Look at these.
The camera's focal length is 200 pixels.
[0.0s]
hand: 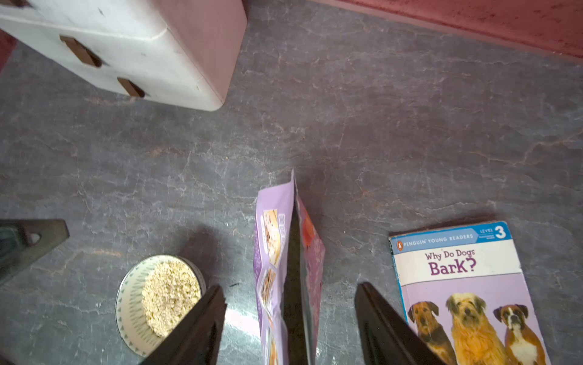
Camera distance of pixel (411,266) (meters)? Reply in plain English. 0.295 meters, roughly.
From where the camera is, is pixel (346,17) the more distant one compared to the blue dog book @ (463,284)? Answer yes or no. yes
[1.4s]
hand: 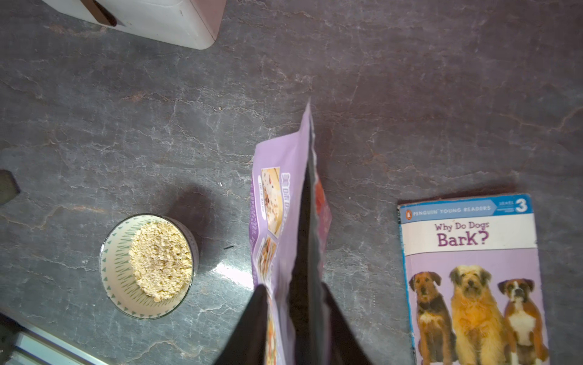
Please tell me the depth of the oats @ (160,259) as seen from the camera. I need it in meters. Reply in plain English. Around 0.252 meters.
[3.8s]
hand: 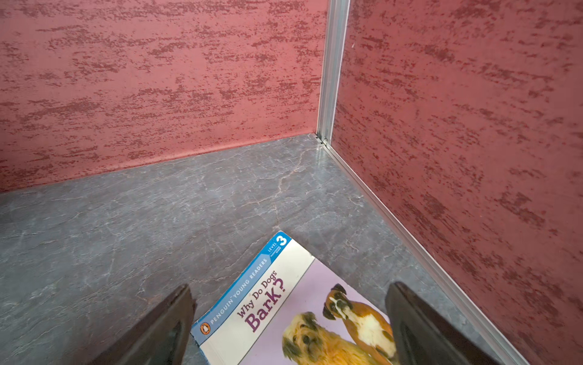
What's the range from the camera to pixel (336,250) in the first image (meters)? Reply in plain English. That's 0.312 meters.
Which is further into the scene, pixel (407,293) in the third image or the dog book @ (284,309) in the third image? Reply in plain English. The dog book @ (284,309) in the third image, it's more distant.
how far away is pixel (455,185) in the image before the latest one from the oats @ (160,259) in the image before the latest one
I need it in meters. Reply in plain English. Close to 0.396 meters.
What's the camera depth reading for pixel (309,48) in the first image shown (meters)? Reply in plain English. 0.370 meters from the camera.
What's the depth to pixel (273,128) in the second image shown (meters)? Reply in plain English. Its depth is about 0.296 meters.
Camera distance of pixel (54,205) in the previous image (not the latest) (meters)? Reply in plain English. Approximately 0.313 meters.
